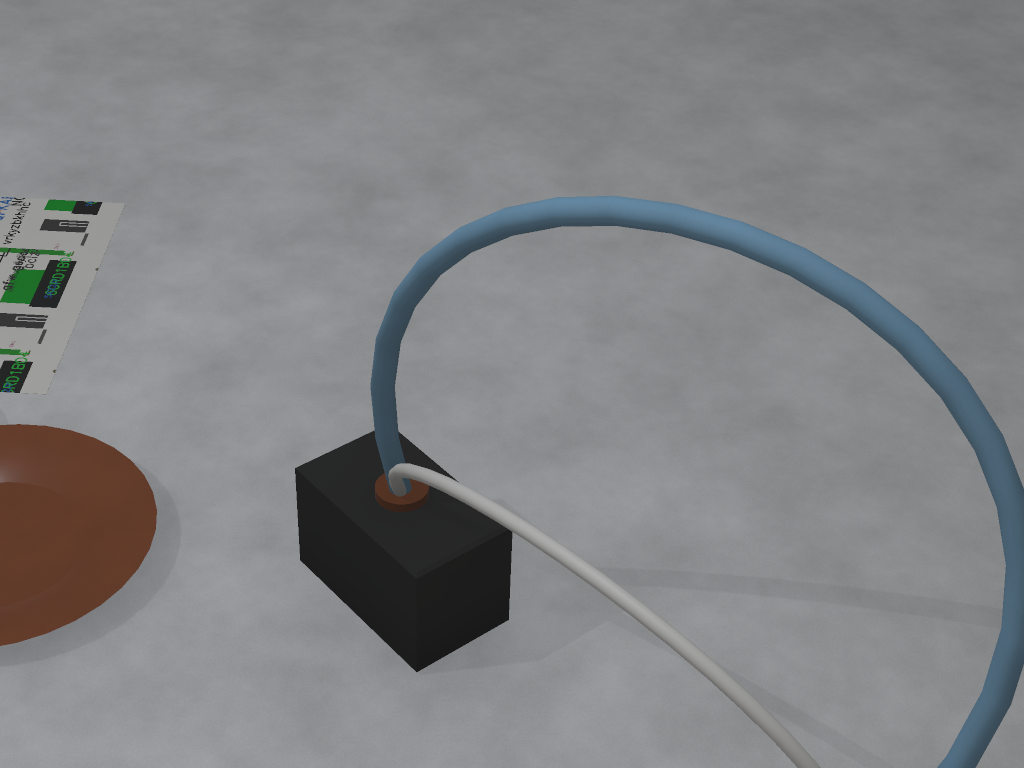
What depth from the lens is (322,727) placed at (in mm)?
850

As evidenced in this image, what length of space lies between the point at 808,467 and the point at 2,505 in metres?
0.445

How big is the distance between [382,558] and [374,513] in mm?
24

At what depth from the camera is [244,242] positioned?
3.860 ft

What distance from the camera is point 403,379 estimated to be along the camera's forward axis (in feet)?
3.495

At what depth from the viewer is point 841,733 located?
0.857 metres

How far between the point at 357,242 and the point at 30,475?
297mm

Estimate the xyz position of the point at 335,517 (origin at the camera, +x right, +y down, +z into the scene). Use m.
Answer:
(-0.087, 0.066, 0.882)

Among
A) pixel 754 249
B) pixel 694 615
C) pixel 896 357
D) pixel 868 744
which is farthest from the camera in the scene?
pixel 896 357

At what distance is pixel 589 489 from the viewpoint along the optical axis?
0.992 m

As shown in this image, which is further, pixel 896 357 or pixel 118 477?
pixel 896 357

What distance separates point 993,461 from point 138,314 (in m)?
0.637

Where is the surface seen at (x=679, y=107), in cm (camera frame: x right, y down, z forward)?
(12.5, -20.7, 133.9)

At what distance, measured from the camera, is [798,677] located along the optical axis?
885 millimetres

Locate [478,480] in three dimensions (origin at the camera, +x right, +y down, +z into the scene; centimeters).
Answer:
(-1.9, 5.4, 99.5)

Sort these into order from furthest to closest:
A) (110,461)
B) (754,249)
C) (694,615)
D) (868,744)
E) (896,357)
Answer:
1. (896,357)
2. (110,461)
3. (694,615)
4. (868,744)
5. (754,249)

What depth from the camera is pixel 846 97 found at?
1360 millimetres

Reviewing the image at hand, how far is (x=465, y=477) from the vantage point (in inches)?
39.23

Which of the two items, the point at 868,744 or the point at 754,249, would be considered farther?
the point at 868,744

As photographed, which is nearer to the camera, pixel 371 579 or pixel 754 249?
pixel 754 249

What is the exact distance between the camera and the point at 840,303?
24.44 inches

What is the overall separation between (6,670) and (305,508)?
0.165 metres

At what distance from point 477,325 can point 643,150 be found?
0.816ft
